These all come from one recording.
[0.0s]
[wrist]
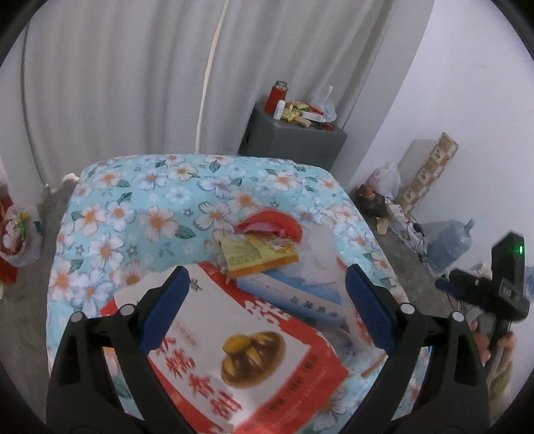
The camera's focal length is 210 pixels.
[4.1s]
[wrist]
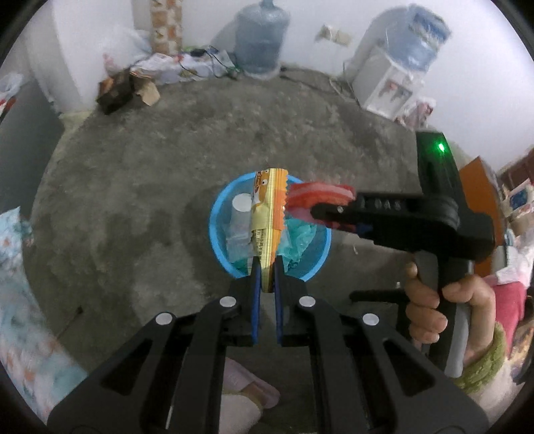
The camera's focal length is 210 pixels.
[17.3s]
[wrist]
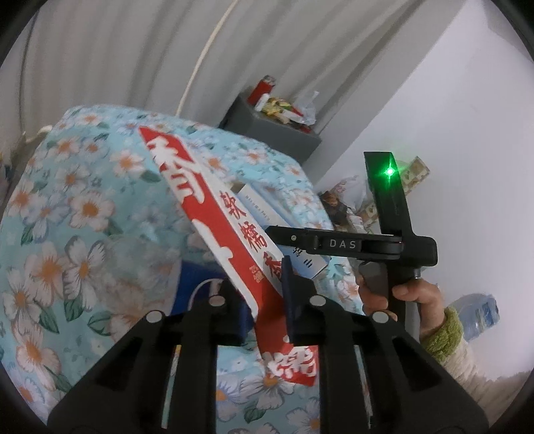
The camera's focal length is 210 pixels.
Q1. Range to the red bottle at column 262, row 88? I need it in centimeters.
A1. Close to 93.1 cm.

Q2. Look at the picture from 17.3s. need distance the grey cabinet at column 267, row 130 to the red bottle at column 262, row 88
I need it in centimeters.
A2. Somewhere around 23.9 cm.

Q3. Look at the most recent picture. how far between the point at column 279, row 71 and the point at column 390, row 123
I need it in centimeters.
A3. roughly 82.2 cm

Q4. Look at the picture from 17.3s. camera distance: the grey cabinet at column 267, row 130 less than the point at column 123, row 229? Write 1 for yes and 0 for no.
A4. 0

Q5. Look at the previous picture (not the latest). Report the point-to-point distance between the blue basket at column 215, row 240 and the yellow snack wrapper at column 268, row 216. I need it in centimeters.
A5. I'd say 26.6 cm.

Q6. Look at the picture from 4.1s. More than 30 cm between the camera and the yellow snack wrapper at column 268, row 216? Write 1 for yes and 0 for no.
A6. 0

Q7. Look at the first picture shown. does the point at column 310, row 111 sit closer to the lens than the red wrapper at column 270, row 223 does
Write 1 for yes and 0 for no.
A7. 0

